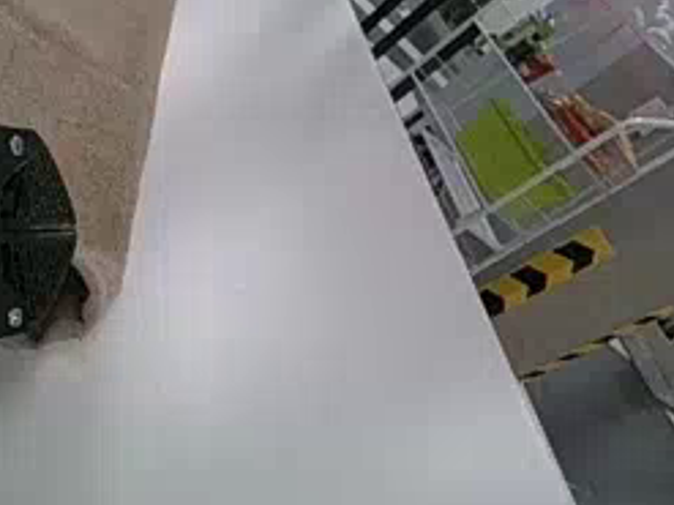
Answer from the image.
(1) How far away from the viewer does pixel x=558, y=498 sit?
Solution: 53.3cm from the camera.
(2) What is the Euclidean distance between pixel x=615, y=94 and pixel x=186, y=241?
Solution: roughly 251.7cm
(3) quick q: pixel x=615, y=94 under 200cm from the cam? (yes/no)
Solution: No
